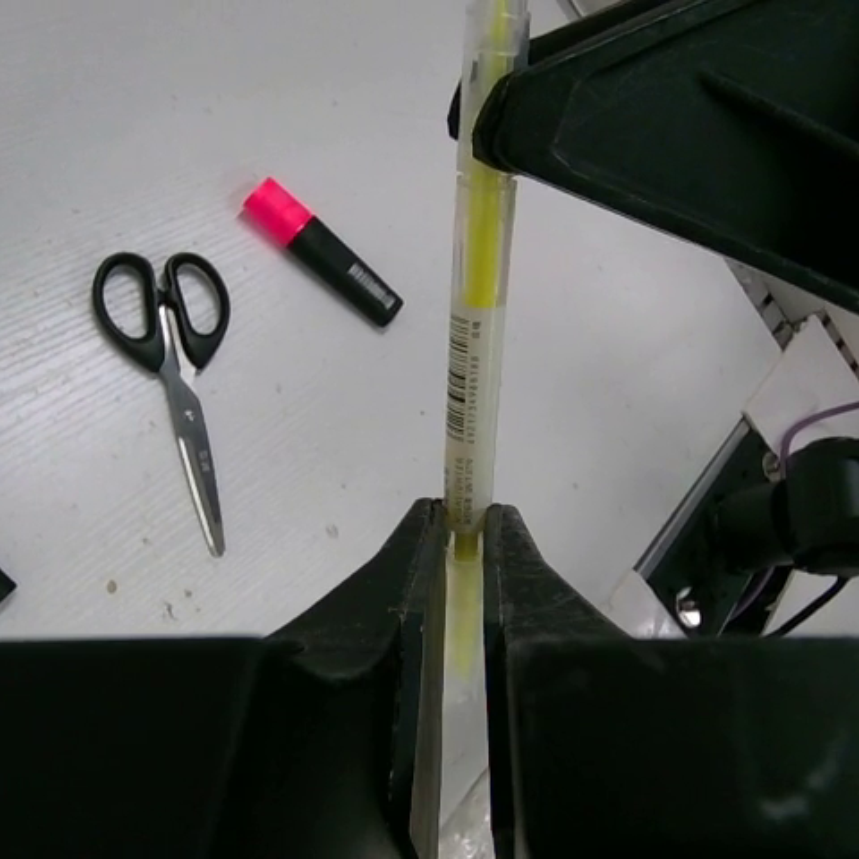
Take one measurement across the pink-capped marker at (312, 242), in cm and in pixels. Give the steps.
Physical span ≈ 10.3 cm
Edges: (253, 193), (396, 312)
Span in pixels = √((396 - 253)² + (312 - 193)²) = 186 px
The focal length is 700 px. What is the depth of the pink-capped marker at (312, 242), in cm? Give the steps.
Depth = focal length × physical span / span in pixels = 700 × 10.3 / 186 = 38.8 cm
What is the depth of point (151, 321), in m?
0.349
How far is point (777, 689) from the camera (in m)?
0.033
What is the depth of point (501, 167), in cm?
10.8
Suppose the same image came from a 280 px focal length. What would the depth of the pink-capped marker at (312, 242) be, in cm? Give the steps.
Depth = focal length × physical span / span in pixels = 280 × 10.3 / 186 = 15.5 cm
